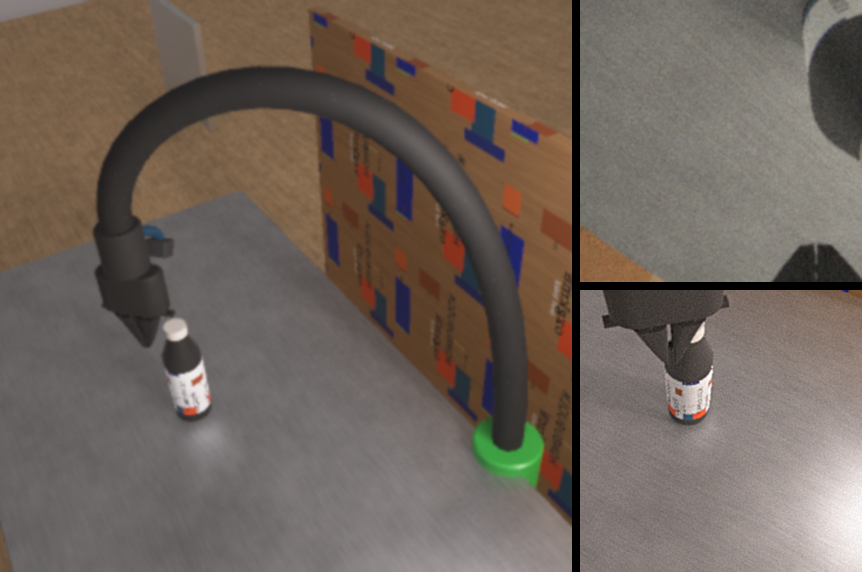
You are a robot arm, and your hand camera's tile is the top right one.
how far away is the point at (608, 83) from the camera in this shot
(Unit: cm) 26.5 cm
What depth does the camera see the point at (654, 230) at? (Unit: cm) 33.4 cm
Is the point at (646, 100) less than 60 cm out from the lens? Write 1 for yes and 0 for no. 1
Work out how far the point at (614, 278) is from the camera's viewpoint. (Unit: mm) 1424 mm
